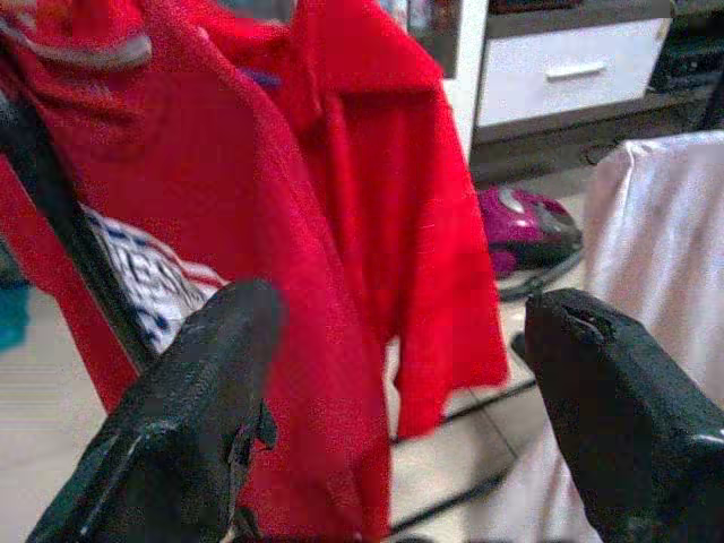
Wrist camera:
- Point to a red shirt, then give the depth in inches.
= (295,226), 9.4 inches
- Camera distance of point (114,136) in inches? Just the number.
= 10.3
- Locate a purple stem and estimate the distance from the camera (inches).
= no purple stem visible
